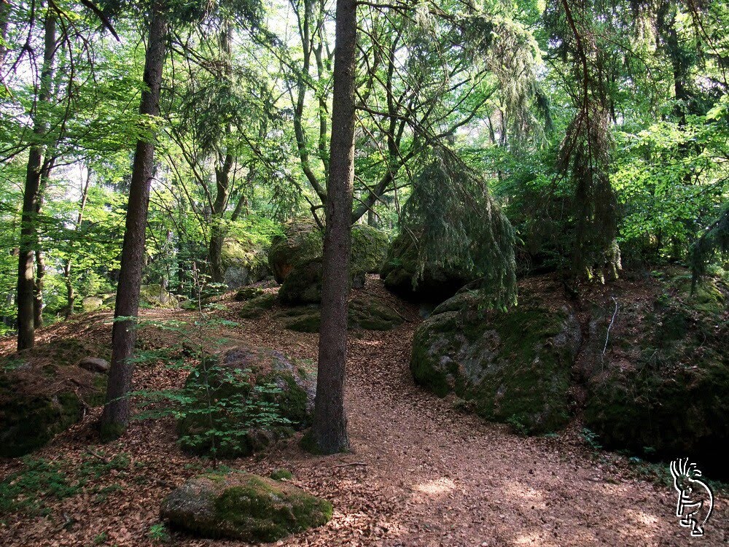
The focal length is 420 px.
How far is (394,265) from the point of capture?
13320 mm

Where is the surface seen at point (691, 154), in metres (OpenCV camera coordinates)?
(5.54, -2.01, 7.08)

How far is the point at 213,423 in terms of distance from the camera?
5.74 m

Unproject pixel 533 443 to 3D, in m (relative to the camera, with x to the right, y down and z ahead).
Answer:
(2.76, 2.77, 6.80)

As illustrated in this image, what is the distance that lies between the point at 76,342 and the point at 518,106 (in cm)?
939

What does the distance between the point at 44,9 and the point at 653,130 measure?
8.27 metres

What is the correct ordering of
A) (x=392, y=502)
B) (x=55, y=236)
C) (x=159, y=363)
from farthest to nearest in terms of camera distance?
(x=159, y=363), (x=55, y=236), (x=392, y=502)

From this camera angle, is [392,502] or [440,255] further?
[440,255]

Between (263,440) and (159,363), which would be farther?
(159,363)

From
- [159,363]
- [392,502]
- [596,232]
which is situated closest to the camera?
[392,502]

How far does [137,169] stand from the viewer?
23.1 feet

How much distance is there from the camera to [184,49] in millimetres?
6426

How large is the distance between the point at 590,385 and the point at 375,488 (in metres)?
4.41

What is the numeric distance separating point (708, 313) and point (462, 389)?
14.5ft

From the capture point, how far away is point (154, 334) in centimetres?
978

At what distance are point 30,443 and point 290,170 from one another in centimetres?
854

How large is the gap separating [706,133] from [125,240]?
9.44 m

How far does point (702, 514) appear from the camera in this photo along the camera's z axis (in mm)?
4918

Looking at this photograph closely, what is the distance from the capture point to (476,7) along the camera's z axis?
255 inches

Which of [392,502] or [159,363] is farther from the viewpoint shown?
[159,363]

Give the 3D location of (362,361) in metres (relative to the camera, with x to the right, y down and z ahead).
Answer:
(-0.05, 2.20, 10.45)

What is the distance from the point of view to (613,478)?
228 inches

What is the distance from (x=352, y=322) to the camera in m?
11.9
